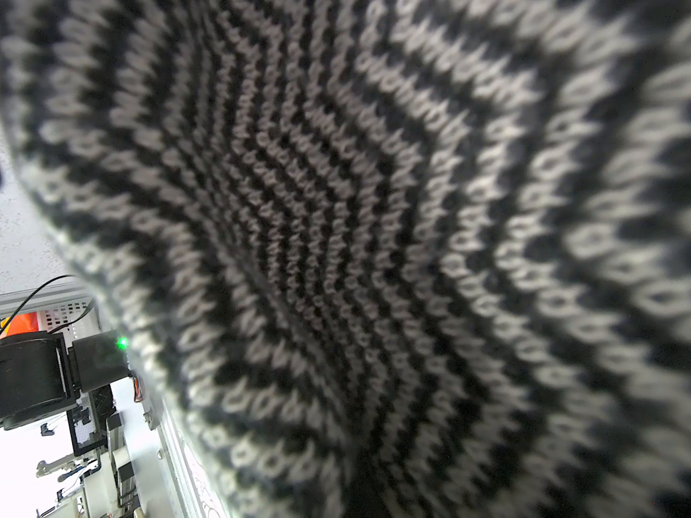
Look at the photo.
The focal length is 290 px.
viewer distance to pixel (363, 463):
7.1 cm
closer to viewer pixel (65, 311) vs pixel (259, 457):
Pixel (259, 457)
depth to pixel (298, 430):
5.6 cm
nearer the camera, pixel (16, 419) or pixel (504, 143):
Pixel (504, 143)
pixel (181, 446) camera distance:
29.9 cm
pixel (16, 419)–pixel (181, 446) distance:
16.2 cm
